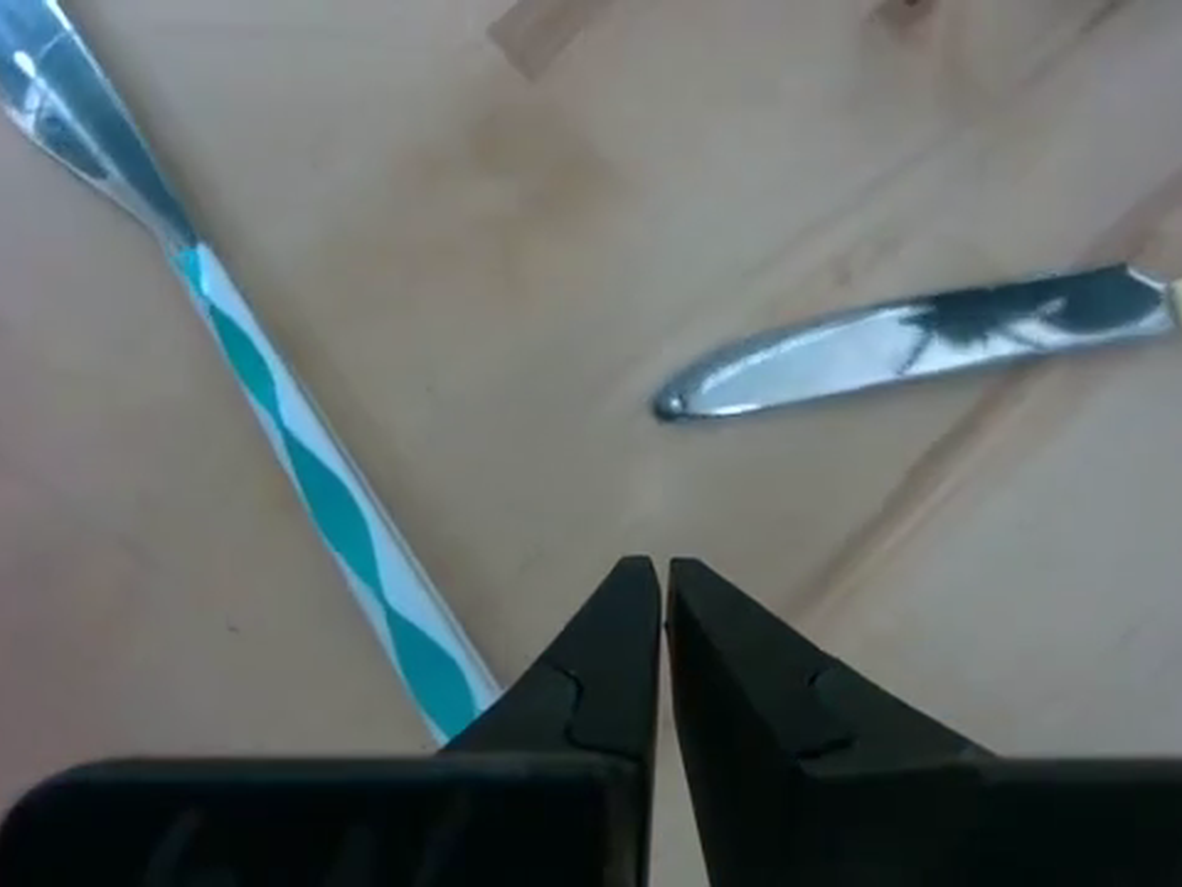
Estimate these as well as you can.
A card covers exactly one half of the image, right or left. Which half must it be if the blade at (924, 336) is showing?
Answer:
left
Pushing the blade rightward: does that bring it nearer the image centre?
Answer:
no
